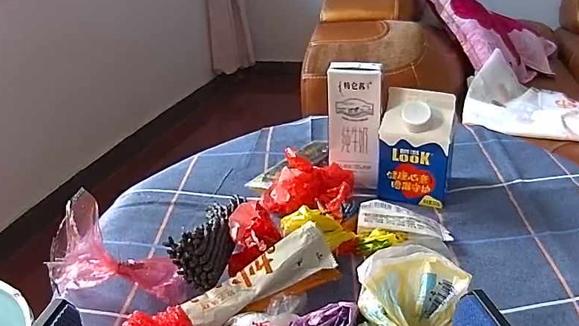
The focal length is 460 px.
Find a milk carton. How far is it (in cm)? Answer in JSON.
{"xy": [419, 120], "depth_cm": 41.9}
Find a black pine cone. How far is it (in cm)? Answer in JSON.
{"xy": [200, 254], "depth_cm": 33.8}
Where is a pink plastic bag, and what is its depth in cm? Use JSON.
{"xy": [81, 264], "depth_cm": 34.4}
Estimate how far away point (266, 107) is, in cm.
256.6
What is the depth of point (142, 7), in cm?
201.9
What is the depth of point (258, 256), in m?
0.35
